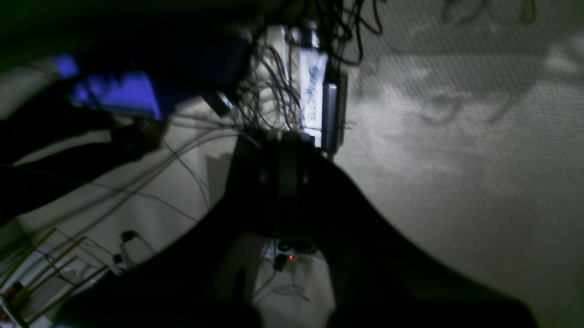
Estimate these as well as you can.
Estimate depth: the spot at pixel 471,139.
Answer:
24.1 inches.
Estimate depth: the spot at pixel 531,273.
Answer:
28.2 inches.
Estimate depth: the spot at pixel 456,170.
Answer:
25.9 inches.
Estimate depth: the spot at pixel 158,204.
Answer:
46.2 inches.
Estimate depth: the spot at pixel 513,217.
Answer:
26.1 inches.
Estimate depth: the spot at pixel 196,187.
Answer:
40.9 inches.
